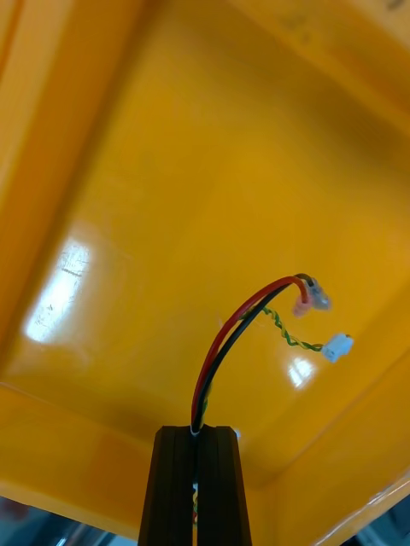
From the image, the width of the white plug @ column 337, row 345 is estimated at 2 centimetres.
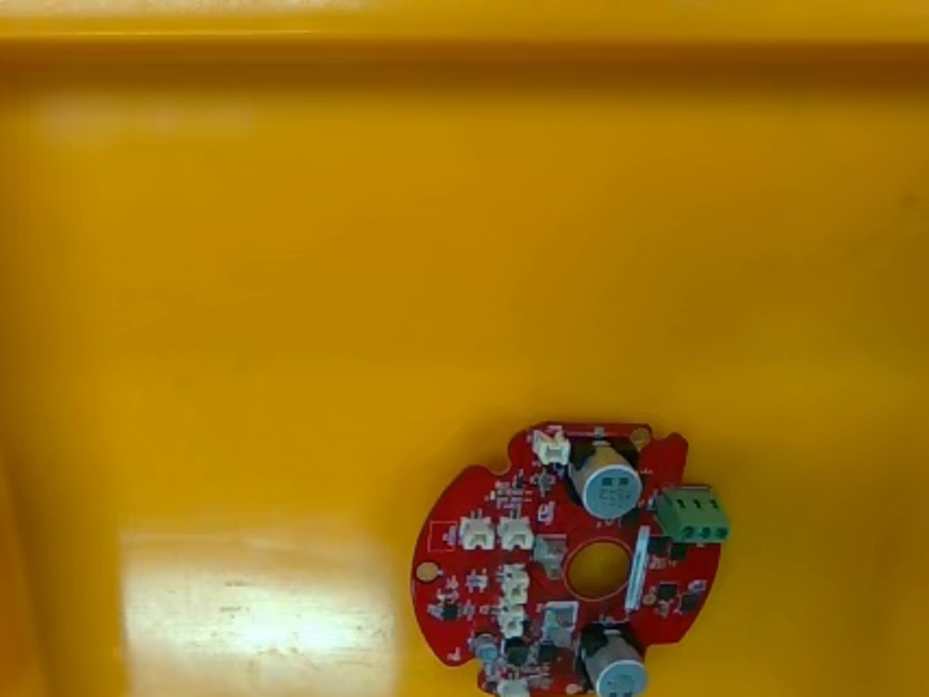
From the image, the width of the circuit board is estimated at 9 centimetres.
